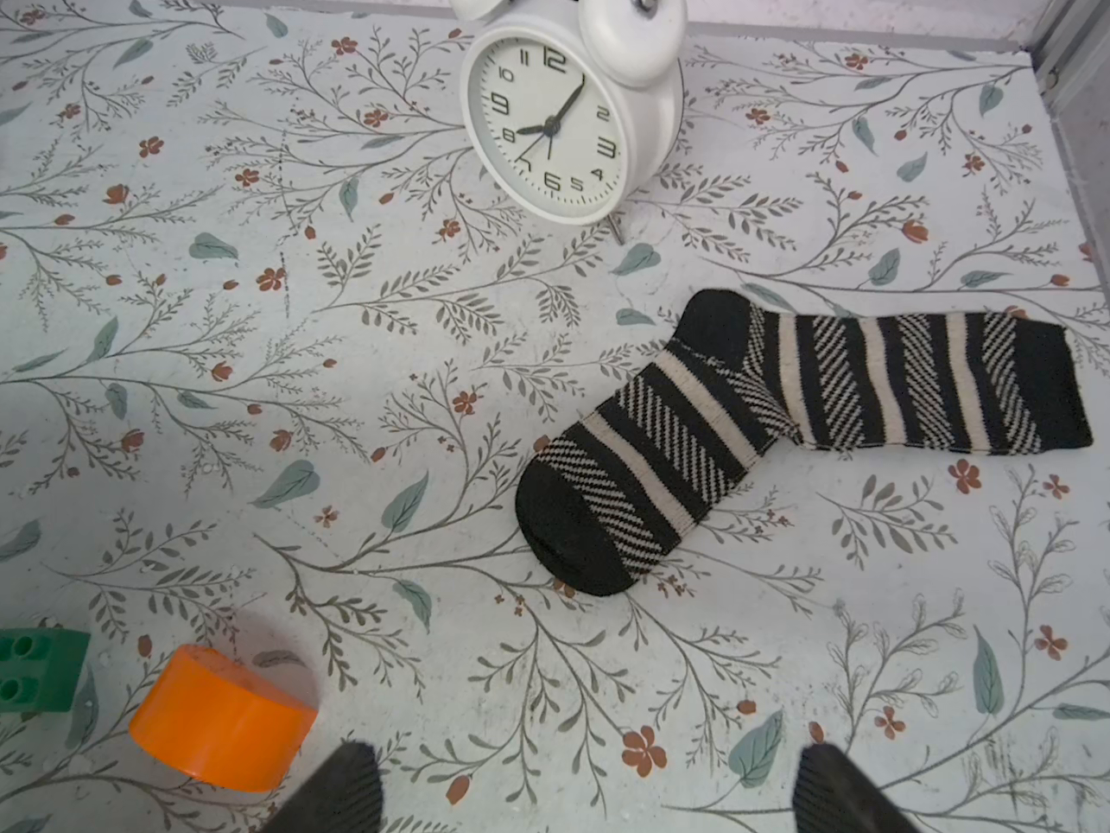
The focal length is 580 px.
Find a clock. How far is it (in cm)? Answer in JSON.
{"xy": [572, 80], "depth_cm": 28.2}
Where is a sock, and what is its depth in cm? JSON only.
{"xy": [964, 383], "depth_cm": 31.5}
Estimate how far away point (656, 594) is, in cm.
27.7
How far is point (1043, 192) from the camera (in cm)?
37.3
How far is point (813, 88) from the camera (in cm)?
40.8
